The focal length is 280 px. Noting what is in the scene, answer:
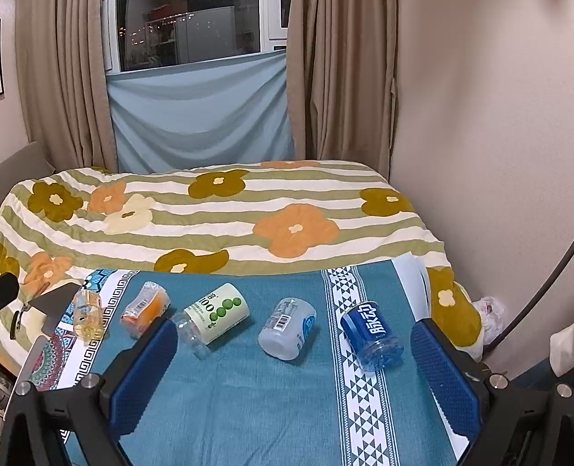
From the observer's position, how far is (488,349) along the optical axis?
551 millimetres

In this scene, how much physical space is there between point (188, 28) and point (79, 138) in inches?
35.32

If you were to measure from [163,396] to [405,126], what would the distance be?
142.0cm

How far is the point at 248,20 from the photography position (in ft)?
3.997

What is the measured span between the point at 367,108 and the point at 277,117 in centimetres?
51.9

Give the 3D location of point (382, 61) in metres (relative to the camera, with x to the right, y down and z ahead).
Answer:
(0.492, -0.897, 1.199)

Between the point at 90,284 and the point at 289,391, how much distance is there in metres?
0.475

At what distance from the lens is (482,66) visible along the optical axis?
2.068ft

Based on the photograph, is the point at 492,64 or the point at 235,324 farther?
the point at 492,64

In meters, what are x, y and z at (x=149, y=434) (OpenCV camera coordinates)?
(-0.186, 0.267, 0.268)

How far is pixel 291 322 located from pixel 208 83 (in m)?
1.459

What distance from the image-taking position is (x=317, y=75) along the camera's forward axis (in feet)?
4.224

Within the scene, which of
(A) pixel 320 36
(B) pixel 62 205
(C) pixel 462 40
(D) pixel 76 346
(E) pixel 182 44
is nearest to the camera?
(D) pixel 76 346

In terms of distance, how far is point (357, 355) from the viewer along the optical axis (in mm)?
343

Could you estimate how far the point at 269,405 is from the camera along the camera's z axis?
0.316 meters

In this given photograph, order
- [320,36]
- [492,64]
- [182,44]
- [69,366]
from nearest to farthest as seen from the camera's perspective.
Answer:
[69,366] < [492,64] < [320,36] < [182,44]

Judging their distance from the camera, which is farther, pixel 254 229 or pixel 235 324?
pixel 254 229

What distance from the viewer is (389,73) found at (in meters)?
1.208

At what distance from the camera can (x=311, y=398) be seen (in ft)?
1.061

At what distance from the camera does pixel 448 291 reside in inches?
23.37

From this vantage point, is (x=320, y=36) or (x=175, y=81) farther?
(x=175, y=81)

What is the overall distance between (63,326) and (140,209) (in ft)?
2.469

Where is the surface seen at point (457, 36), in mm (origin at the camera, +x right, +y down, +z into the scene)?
(623, -741, 697)
